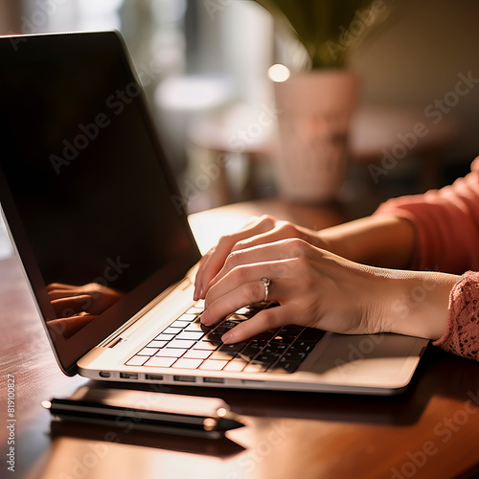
| the black stylus pen at <146, 412> real-world length | 5 in. |
| distance camera to the laptop keyboard at <225, 355> | 28 in. |
| measured depth of the laptop key at <188, 363> | 28 in. |
| distance from the black stylus pen at <146, 412> to the laptop keyboard at <225, 355> | 3 in. |
